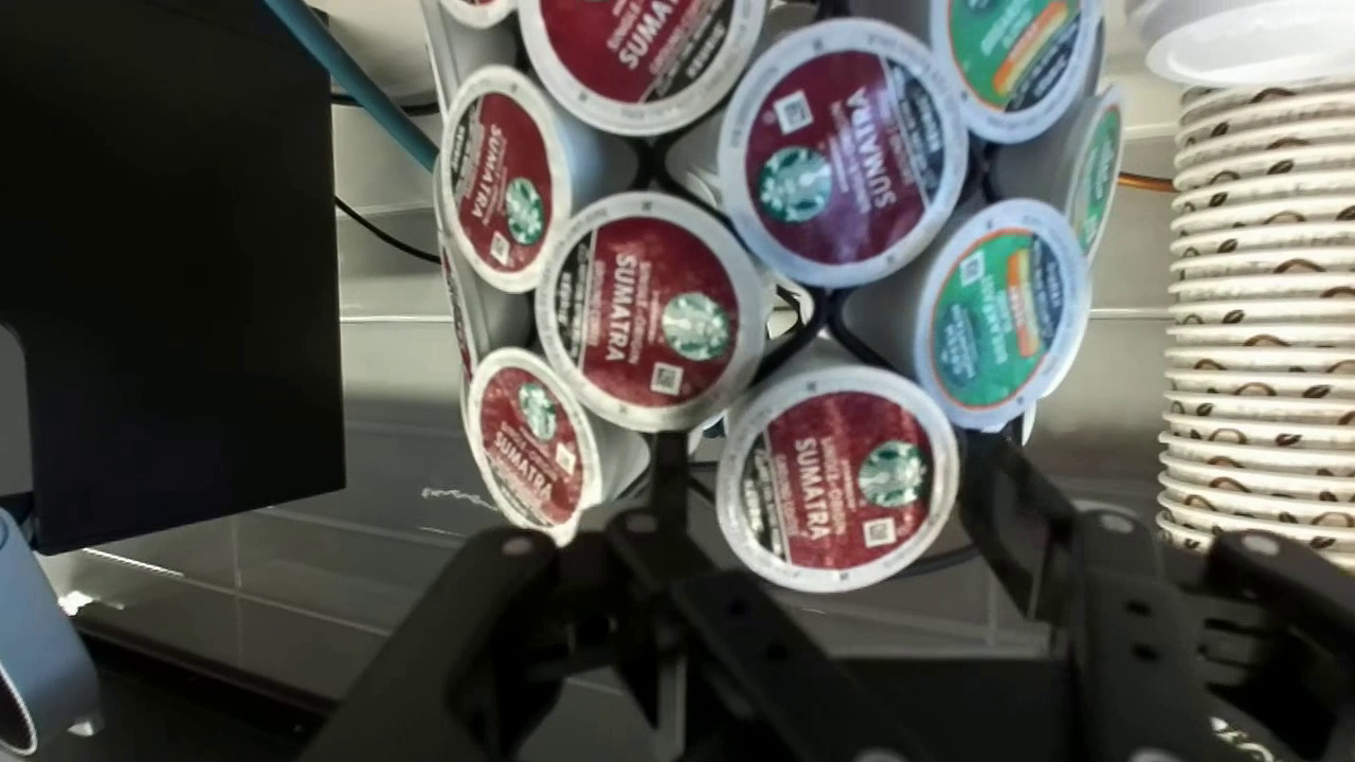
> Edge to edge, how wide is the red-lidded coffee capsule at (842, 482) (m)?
It measures about 0.05 m.
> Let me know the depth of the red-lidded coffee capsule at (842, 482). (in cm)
16 cm.
